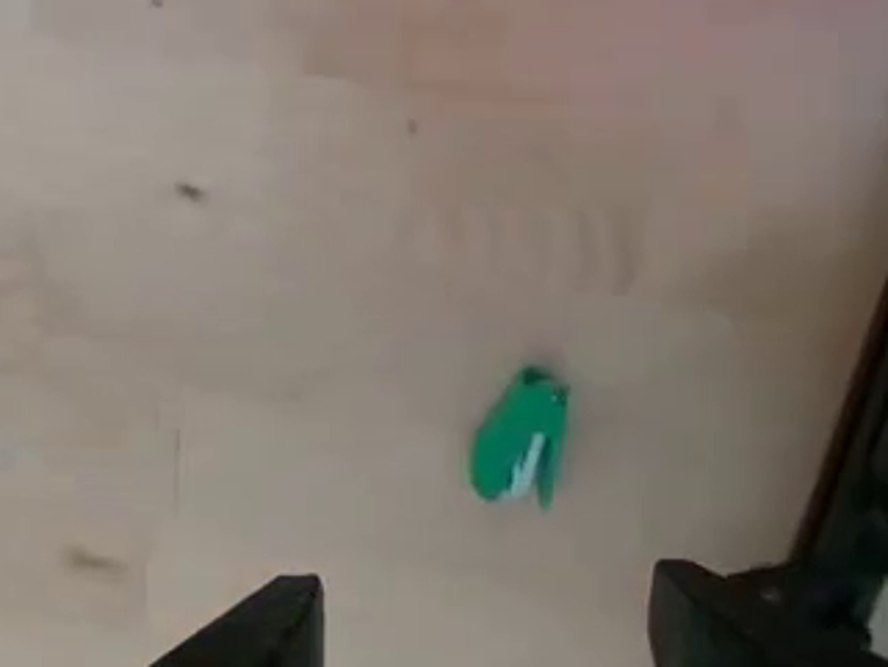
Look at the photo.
Operator: Judging by the image, how wide do you think the small green clip is? In cm, please. Digits only.
Robot: 2.5
Operator: Measure the small green clip for me, longest side. In cm, please. Digits only.
Robot: 4.0
